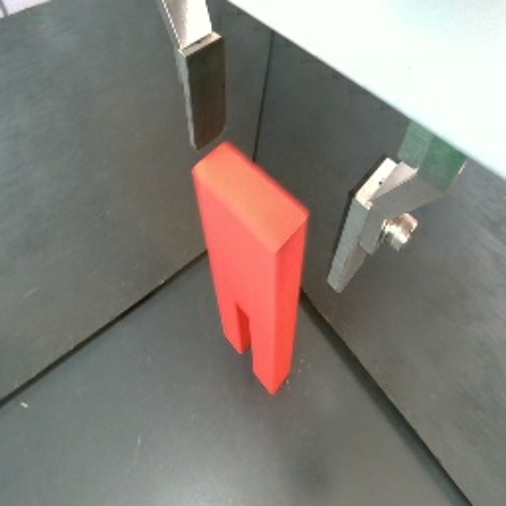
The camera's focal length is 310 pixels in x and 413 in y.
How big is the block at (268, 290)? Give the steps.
Real size ≈ 15.4 cm
Opposite edges: (242, 155), (286, 378)
Size in the image = √((286 − 242)² + (378 − 155)²) = 227 px
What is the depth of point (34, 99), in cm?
25.7
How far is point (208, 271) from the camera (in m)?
0.324
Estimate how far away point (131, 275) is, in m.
0.296
